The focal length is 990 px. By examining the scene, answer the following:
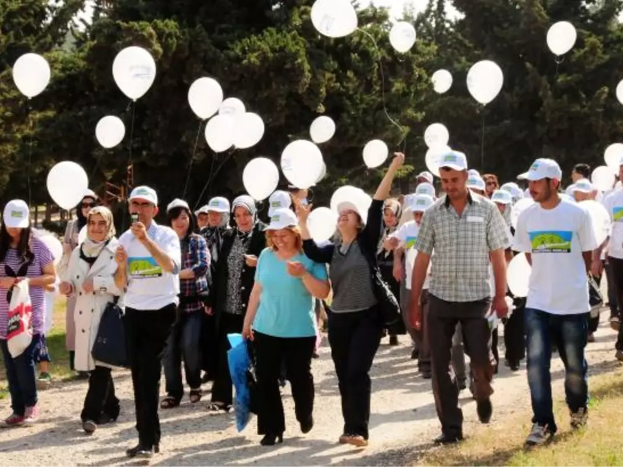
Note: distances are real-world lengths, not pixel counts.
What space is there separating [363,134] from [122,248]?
43.3 ft

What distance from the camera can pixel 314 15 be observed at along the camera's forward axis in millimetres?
11570

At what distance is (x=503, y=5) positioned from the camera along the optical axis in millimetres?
36096

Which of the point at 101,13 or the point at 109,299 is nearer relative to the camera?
the point at 109,299

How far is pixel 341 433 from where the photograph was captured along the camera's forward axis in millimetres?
8266

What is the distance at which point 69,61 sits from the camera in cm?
2065

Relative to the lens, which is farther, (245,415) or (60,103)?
(60,103)

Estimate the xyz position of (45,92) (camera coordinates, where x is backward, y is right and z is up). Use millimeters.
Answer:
(-20139, -5440, 2883)

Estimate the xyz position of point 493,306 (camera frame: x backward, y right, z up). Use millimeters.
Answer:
(-7559, 1395, -562)

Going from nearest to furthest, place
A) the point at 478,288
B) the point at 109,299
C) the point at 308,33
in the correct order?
1. the point at 478,288
2. the point at 109,299
3. the point at 308,33

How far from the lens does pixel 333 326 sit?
25.3 ft

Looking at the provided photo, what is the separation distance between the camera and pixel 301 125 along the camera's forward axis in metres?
19.9

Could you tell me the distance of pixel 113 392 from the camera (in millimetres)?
9062

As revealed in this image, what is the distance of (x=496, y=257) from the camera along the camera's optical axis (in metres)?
7.24

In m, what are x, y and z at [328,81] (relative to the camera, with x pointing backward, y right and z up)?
(-19.83, 0.33, 3.06)

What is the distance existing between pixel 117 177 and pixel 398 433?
14157 mm

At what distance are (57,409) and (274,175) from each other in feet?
11.0

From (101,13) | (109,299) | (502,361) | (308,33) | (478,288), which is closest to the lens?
(478,288)

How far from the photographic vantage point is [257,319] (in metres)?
7.96

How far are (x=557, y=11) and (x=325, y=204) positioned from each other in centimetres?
1942

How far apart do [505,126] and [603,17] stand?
5517 mm

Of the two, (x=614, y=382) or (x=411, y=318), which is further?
(x=614, y=382)

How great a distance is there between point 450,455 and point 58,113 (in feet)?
50.3
